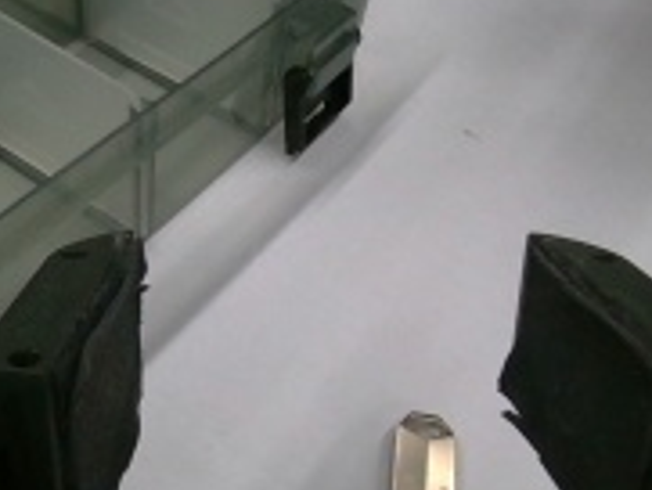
[request] Guess how far the surface at [304, 401] is from the lens. Measure in centimeters. Use a full sentence.
[reply] From the lens, the surface at [304, 401] is about 16.1 centimeters away.
[request] Work out how far the surface at [365, 383] is from the camera's viewpoint. Measure in centimeters. Use a full sentence.
[reply] The surface at [365, 383] has a depth from the camera of 16.7 centimeters.
[request] How far does the surface at [347, 362] lie from the point of view of this shot, in centimeters? Use a full sentence.
[reply] The photo places the surface at [347, 362] at a depth of 16.9 centimeters.
[request] Camera distance of the surface at [48, 322], in centimeters? Use a full sentence.
[reply] The surface at [48, 322] is at a depth of 7.2 centimeters.
[request] Please report the distance between the lens and the surface at [264, 300]. Measure in centimeters. Use a full sentence.
[reply] The distance from the camera to the surface at [264, 300] is 17.7 centimeters.
